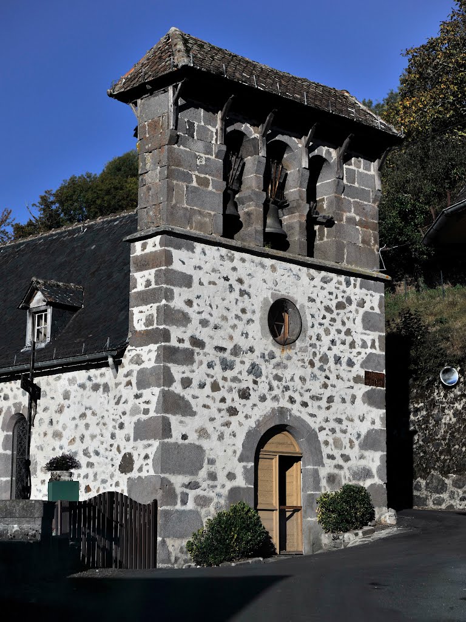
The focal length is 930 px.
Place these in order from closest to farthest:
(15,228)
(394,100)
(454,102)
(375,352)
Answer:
(375,352)
(454,102)
(15,228)
(394,100)

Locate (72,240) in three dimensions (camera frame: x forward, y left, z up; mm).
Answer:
(21188, 3661, 1613)

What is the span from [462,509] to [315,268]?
7.47 m

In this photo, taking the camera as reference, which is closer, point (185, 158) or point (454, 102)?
point (185, 158)

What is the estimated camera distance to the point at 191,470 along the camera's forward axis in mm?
14305

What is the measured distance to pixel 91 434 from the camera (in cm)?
1523

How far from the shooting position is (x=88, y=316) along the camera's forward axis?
17.1 meters

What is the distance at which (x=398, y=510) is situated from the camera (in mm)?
20969

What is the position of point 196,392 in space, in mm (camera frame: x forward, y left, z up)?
(14578, 567, -1281)

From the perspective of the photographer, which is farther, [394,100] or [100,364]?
[394,100]

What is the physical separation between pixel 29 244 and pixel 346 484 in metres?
10.6

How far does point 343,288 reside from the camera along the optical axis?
17141 millimetres

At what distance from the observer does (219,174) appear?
51.3 feet

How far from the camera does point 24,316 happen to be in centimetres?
1897

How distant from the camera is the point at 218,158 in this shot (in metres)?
15.6

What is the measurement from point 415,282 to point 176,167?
2102 cm

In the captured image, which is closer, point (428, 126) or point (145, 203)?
point (145, 203)

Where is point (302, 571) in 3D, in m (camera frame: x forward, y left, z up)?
(12.20, -0.91, -3.41)

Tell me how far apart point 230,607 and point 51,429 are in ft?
24.6

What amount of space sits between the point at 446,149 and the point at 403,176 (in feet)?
6.54

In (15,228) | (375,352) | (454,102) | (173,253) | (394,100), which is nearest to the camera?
(173,253)

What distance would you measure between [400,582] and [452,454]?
1109cm

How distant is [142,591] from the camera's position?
10.7 metres
